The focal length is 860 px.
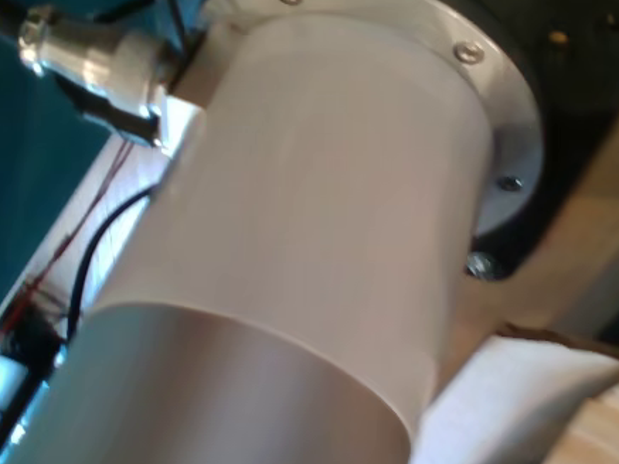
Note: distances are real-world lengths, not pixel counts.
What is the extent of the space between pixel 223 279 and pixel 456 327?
0.222 meters

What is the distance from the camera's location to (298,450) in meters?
0.176

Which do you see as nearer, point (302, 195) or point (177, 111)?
point (302, 195)

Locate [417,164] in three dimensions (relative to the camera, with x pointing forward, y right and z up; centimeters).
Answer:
(22.4, 2.8, 1.7)

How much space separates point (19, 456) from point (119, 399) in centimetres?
2.5

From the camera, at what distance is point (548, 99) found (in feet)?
0.846

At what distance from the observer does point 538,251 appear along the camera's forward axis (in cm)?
33.0

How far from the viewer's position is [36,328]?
270.2 centimetres

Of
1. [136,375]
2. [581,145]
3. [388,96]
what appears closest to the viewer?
[136,375]

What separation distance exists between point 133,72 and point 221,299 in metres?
0.101

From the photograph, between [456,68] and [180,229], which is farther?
[456,68]

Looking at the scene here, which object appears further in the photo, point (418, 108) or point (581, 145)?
point (581, 145)

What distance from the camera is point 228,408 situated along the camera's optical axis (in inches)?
6.89

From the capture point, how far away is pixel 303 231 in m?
0.201

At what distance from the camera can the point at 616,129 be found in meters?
0.271

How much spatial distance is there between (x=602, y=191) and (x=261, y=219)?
0.145 meters

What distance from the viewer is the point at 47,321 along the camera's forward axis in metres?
2.648

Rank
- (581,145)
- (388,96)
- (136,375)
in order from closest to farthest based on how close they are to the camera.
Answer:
(136,375) < (388,96) < (581,145)

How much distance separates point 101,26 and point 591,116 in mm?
151

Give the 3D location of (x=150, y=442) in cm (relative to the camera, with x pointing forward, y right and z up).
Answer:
(17.0, -3.1, -4.1)

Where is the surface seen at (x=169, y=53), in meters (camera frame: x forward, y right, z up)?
(0.258, -0.042, 0.053)

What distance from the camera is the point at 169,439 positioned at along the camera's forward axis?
170 millimetres
